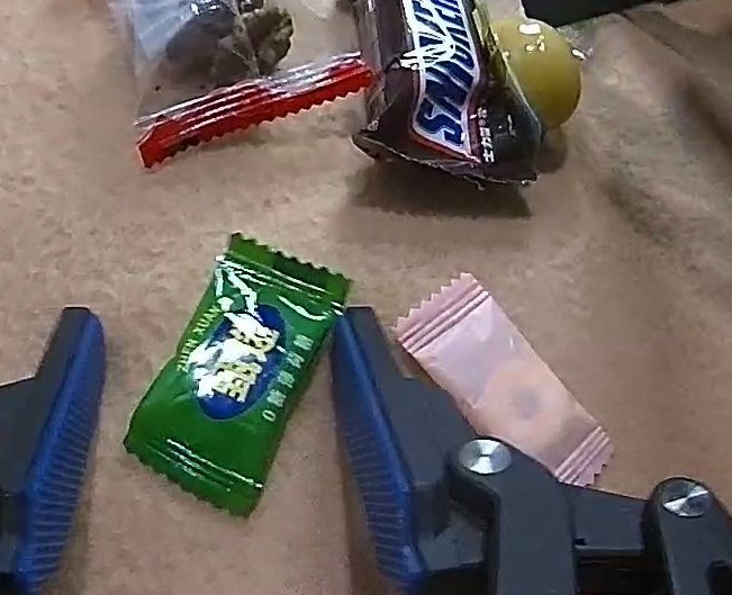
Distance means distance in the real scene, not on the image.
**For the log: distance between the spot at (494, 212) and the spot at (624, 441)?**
2 inches

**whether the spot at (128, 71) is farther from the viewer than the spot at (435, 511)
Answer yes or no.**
Yes

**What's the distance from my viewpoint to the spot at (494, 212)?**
6 inches

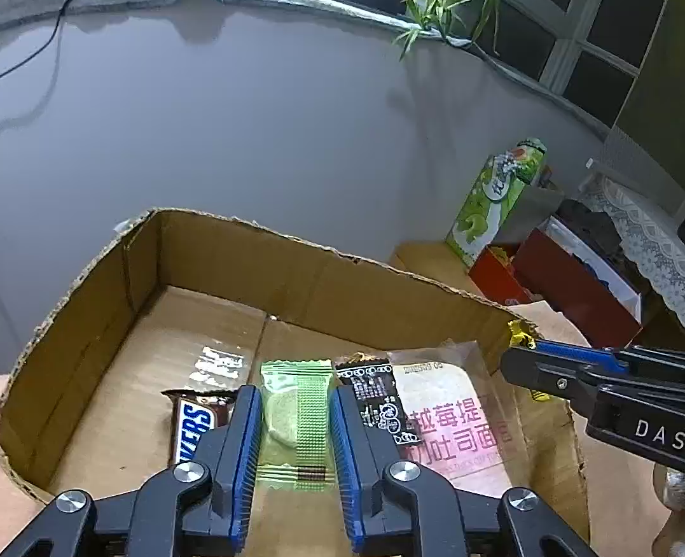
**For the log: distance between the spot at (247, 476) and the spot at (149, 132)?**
20 inches

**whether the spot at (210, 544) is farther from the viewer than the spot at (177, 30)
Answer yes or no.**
No

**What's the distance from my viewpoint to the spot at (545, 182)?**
32 inches

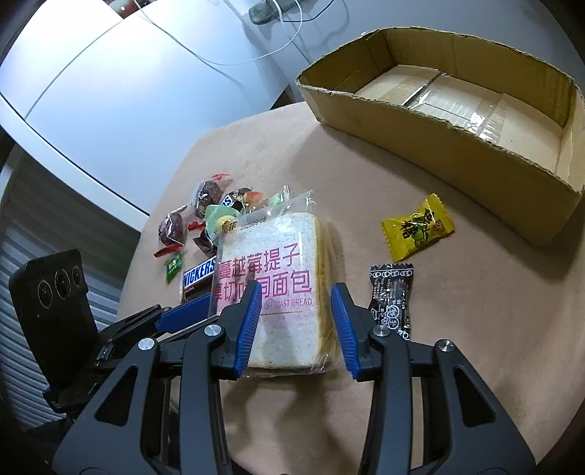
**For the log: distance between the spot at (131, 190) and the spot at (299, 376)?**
18 inches

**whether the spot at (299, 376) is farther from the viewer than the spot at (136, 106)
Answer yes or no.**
No

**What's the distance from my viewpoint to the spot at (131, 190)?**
15 inches

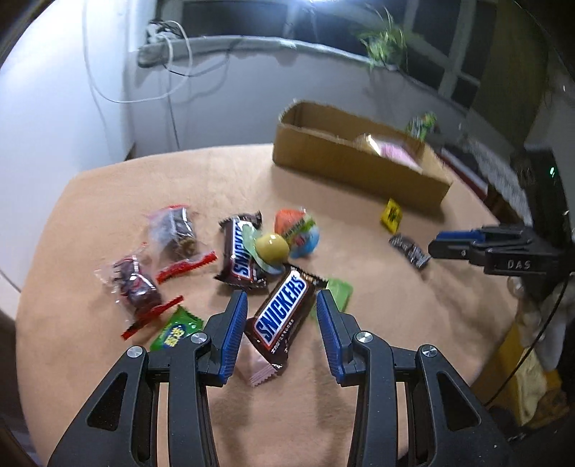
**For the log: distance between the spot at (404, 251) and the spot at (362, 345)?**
7 inches

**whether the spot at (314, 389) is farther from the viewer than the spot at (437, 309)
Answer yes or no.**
No

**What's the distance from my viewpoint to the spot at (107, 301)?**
5 inches

